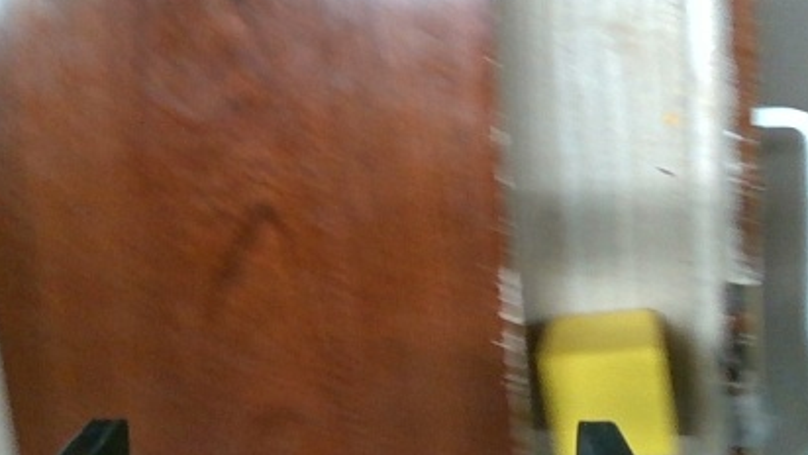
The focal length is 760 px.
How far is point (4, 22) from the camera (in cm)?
33.8
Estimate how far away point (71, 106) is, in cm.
33.3
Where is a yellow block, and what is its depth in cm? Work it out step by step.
Pixel: (603, 363)
Opposite edges: (543, 395), (670, 380)
Size in pixels = √((670 − 543)² + (395 − 380)²) = 128 px
Physical size ≈ 5.3 cm
Distance = focal length × physical size / size in pixels = 760 × 5.3 / 128 = 31.5 cm
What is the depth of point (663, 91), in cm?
33.9
